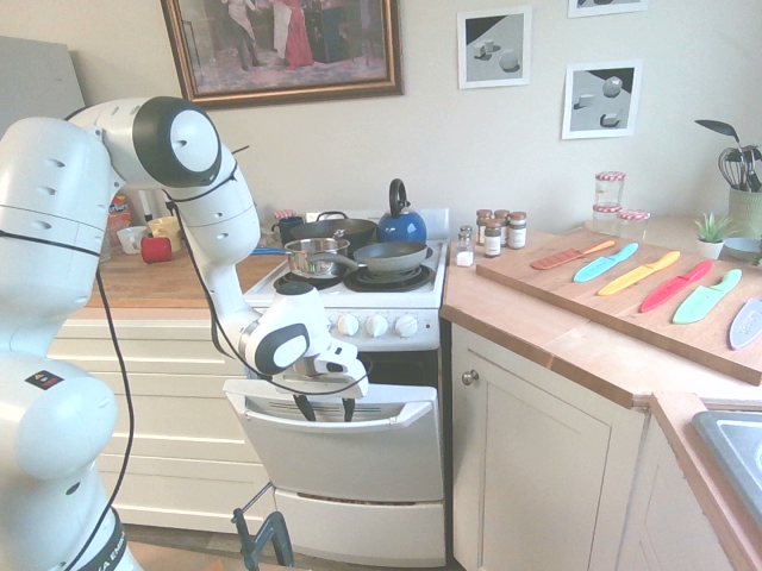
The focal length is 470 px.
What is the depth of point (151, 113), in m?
0.498
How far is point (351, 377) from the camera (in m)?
0.908
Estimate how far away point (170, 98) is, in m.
0.518
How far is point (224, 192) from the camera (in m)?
0.644
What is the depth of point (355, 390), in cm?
93.2
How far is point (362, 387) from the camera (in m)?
0.931
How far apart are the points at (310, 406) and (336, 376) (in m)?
0.140
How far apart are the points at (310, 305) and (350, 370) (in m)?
0.157
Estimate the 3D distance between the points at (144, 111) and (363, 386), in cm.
62.1
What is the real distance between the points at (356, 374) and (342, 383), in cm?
4.1
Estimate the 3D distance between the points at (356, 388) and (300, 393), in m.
0.141
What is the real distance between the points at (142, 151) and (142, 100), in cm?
6.8
